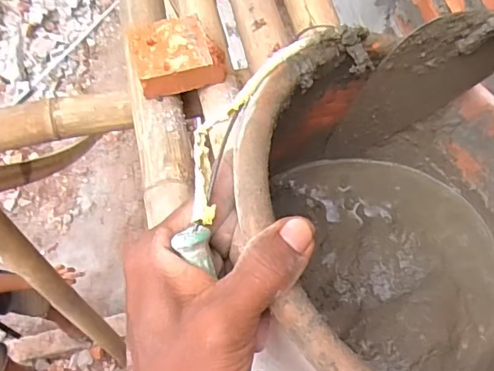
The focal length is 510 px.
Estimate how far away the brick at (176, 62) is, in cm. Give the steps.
Endpoints: (134, 69), (222, 49)
Actual size ≈ 10.8 cm
Size in pixels = √((222 - 134)² + (69 - 49)²) = 90 px
Distance from the camera = focal length × actual size / size in pixels = 510 × 10.8 / 90 = 61.2 cm
